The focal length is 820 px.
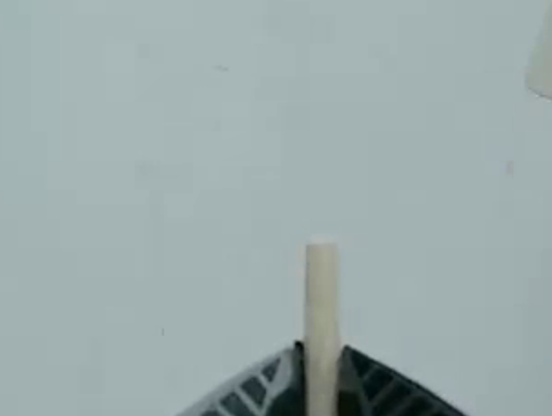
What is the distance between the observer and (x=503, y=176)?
400mm

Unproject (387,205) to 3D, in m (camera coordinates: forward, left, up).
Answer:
(0.399, -0.054, 0.002)

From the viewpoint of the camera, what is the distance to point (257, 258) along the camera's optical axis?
40.0 centimetres

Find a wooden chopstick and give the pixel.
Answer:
(319, 411)

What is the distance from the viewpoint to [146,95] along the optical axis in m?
0.384

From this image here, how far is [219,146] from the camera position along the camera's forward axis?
390 mm

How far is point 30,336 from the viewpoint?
401 mm

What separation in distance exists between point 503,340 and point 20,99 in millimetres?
257

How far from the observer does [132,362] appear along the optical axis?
0.405 metres

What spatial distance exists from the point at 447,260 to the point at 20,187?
201 mm

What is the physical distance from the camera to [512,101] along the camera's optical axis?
0.393 metres

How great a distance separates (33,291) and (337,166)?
0.151 meters

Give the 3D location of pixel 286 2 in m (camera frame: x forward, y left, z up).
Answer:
(0.379, -0.005, 0.092)

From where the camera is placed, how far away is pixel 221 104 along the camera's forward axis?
38.7 cm

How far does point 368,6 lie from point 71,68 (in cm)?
13.4
